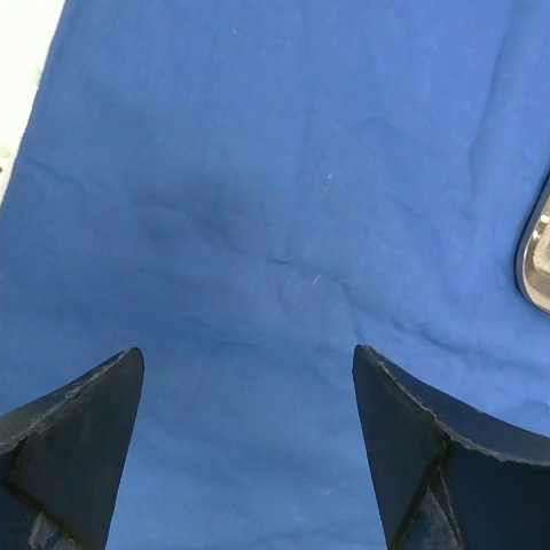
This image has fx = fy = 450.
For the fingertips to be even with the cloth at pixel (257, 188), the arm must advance 9.3 centimetres.
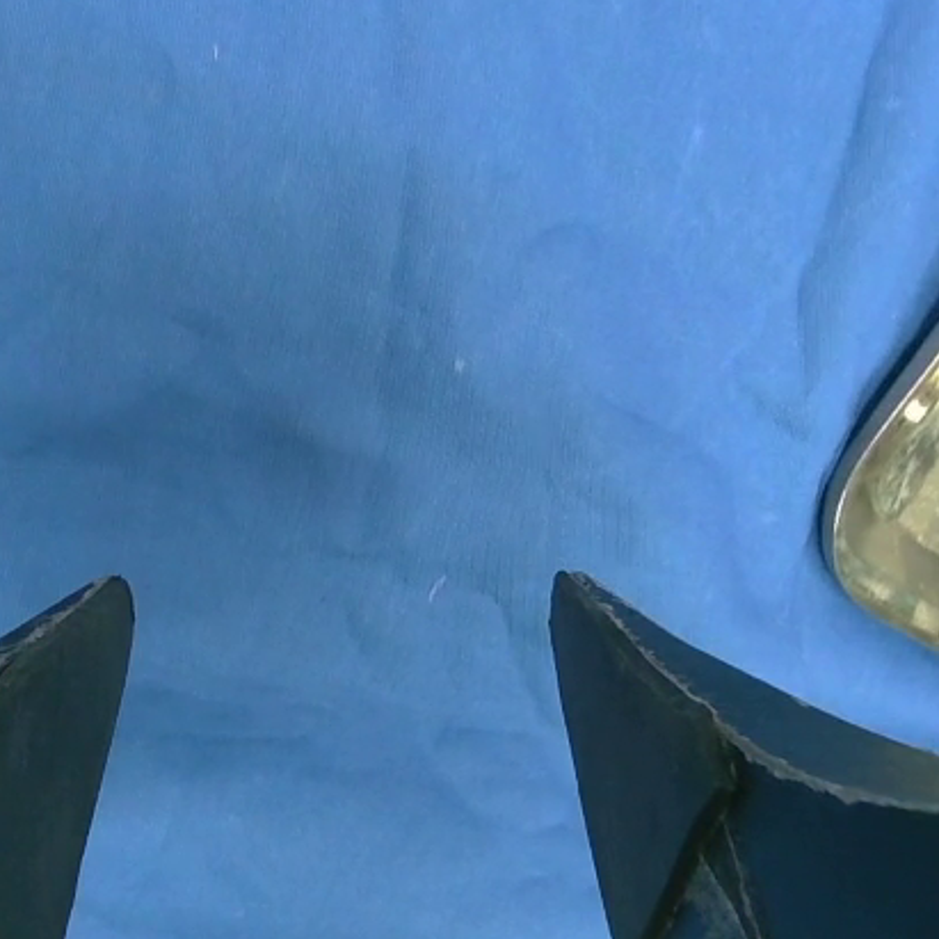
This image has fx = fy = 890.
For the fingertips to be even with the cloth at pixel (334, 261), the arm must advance 6.4 centimetres.
